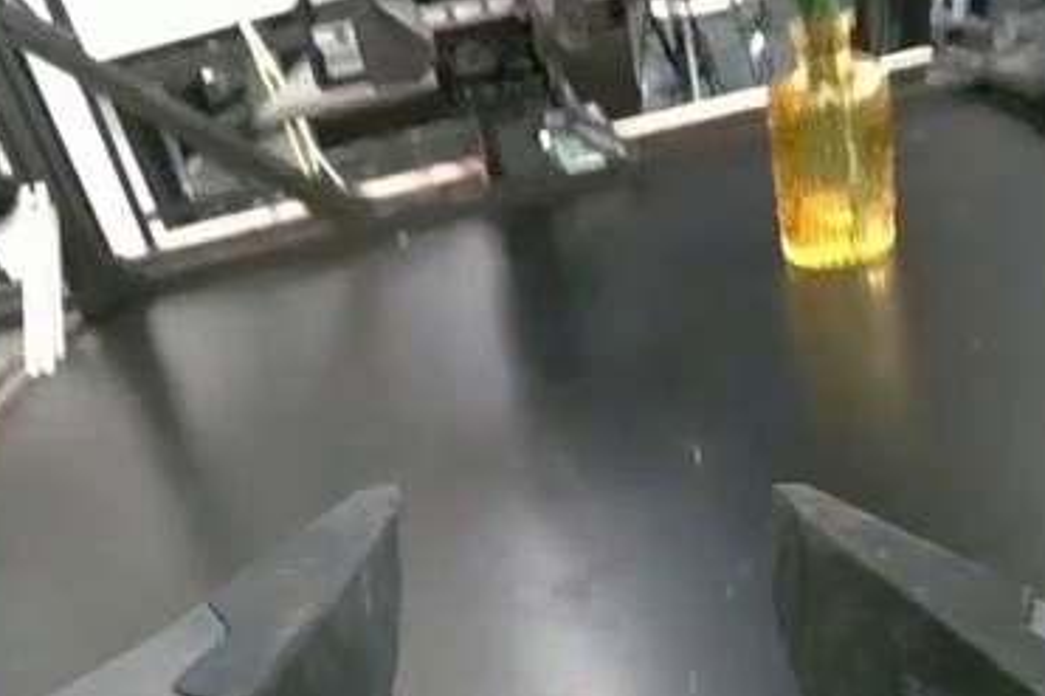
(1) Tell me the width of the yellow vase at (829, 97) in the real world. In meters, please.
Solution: 0.06
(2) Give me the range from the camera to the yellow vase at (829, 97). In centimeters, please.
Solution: 50
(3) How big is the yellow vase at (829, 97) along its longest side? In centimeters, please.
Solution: 13
